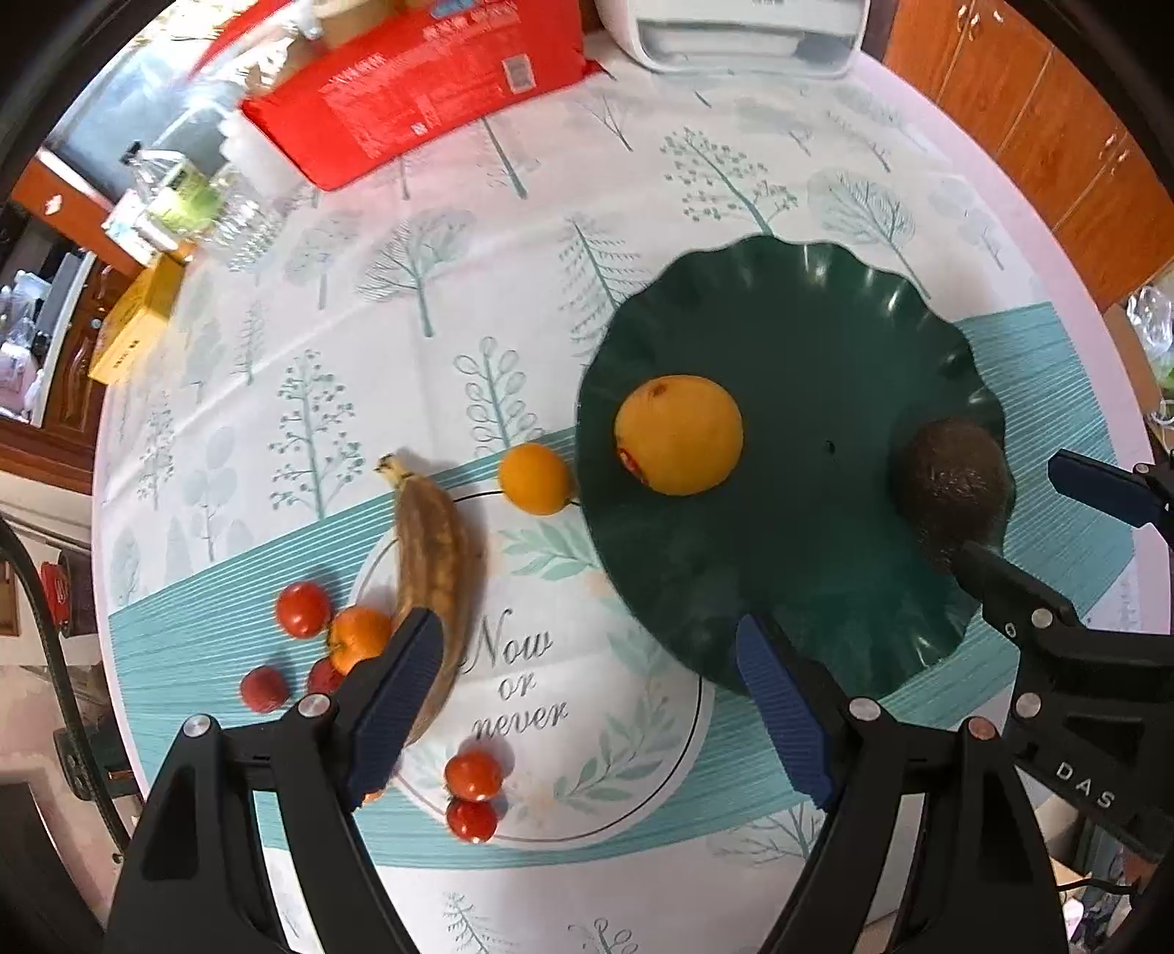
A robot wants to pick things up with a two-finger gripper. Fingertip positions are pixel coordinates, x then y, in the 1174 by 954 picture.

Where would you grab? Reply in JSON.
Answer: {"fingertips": [[437, 782], [528, 798]]}

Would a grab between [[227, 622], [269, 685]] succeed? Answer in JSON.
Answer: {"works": false, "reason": "finger_hits_object"}

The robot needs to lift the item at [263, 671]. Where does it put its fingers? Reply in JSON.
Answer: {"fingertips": [[264, 650], [287, 724]]}

